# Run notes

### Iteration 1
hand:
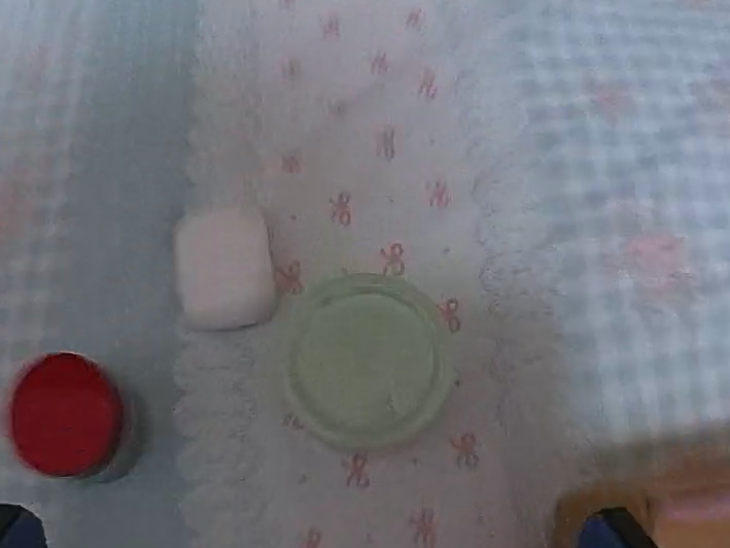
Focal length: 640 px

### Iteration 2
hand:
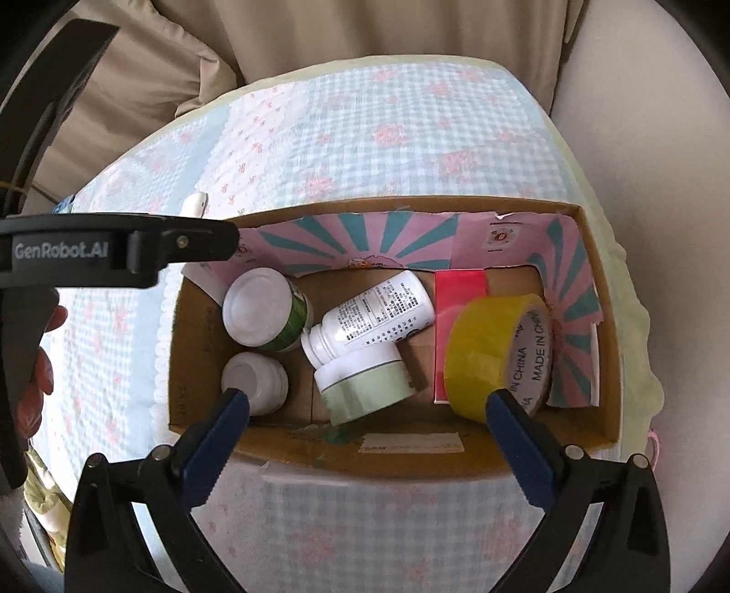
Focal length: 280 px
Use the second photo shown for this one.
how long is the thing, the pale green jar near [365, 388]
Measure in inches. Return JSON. {"value_in": 2.7}
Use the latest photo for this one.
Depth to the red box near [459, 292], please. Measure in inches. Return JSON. {"value_in": 8.3}
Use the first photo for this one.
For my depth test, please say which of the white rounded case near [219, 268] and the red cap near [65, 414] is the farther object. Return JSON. {"value": "white rounded case"}
